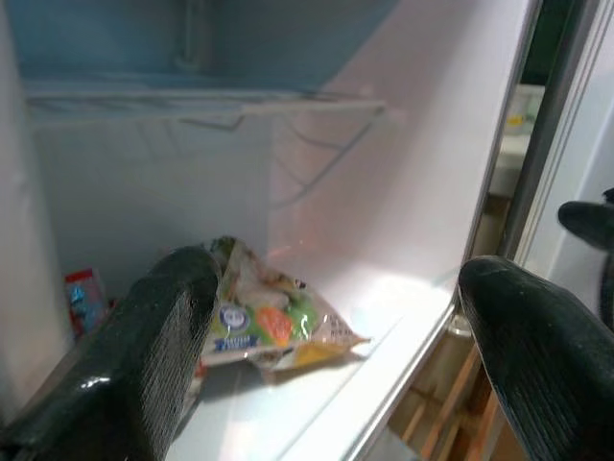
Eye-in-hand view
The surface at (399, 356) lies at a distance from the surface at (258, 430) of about 12.5 centimeters.
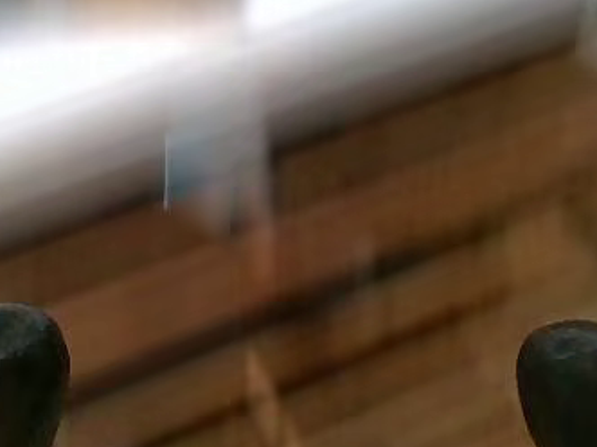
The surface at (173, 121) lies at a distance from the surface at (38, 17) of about 6.9 centimeters.
